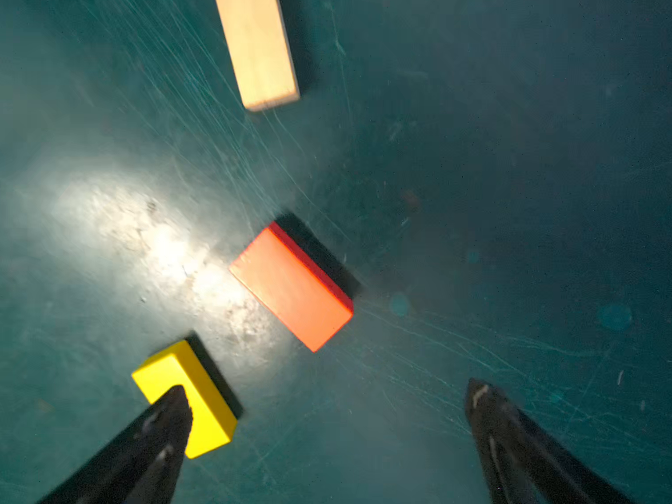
- the yellow block @ [250, 10] lateral side: left
- the yellow block @ [250, 10] depth (from camera): 12.6 centimeters
- the yellow block @ [250, 10] up/down offset (gripper frame): up: 11.5 centimeters
